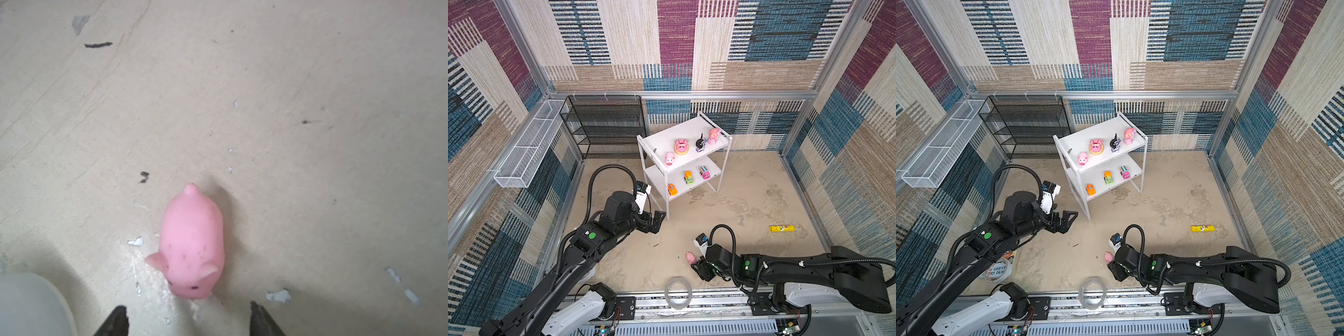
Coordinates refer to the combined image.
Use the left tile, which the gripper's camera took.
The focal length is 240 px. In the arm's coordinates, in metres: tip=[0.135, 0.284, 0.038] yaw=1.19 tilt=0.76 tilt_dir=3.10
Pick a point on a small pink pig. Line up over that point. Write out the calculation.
Small pink pig: at (193, 244)
Spot straight below the gripper: (202, 306)
Offset right in the picture ≈ 0.002 m
Offset up in the picture ≈ 0.029 m
Picture right, in the arm's axes = (cos(yaw), sin(yaw)) = (cos(1.19), sin(1.19)) = (0.372, 0.928)
Picture up, in the arm's axes = (-sin(yaw), cos(yaw)) = (-0.928, 0.372)
Move = offset right × picture right + offset up × picture up = 0.002 × (0.372, 0.928) + 0.029 × (-0.928, 0.372) = (-0.026, 0.013) m
Target = tip + move = (0.135, 0.284) + (-0.026, 0.013) = (0.109, 0.297) m
Length of the move = √((-0.026)² + 0.013²) = 0.029 m
Already lined up (within 0.02 m)? 0.029 ≥ 0.02, so no
